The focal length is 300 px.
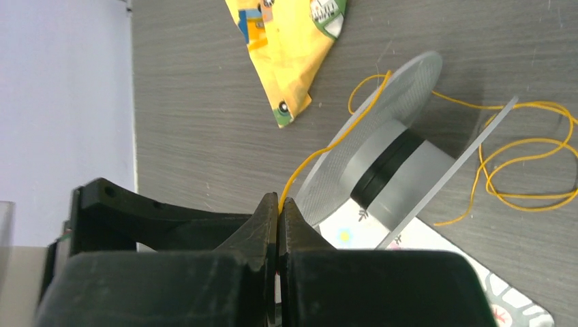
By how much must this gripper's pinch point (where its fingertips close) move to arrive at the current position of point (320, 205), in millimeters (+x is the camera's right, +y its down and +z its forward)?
(33, 15, 103)

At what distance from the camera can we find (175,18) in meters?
0.550

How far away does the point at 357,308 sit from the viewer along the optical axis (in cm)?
3.1

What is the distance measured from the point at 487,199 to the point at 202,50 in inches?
18.95

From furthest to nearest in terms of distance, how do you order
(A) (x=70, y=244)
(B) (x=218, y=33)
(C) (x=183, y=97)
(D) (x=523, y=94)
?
1. (C) (x=183, y=97)
2. (B) (x=218, y=33)
3. (D) (x=523, y=94)
4. (A) (x=70, y=244)

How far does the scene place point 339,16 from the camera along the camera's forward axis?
356 mm

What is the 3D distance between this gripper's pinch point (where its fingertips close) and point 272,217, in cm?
3.8

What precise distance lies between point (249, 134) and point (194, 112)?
0.139 meters

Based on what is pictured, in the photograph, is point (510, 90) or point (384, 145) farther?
point (510, 90)

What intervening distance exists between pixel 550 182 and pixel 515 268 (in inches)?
3.72

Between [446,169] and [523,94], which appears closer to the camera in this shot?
[446,169]

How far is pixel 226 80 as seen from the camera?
1.626ft

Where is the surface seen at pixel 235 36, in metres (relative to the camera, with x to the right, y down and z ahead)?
(-0.080, -0.211, 0.474)

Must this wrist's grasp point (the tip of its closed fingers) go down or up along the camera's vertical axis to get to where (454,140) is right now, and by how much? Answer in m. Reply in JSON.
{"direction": "up", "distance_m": 0.047}

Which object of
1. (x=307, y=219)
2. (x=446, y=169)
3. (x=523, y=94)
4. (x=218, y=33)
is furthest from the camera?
(x=218, y=33)

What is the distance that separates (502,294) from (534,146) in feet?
0.521

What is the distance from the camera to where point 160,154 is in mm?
628

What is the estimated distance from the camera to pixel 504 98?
290mm

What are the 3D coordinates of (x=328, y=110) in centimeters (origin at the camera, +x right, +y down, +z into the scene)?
(5.9, -7.6, 39.9)

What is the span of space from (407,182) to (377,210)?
35 millimetres

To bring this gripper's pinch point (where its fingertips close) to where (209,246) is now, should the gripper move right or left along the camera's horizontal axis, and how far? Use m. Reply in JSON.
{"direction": "left", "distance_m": 0.052}

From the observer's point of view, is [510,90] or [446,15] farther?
[446,15]

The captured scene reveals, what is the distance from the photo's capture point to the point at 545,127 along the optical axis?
0.906 feet

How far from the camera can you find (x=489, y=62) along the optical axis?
29.4 cm

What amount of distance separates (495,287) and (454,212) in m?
0.087

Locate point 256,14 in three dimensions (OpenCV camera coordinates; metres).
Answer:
(-0.042, -0.222, 0.425)

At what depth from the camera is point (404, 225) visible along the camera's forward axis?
0.563 feet
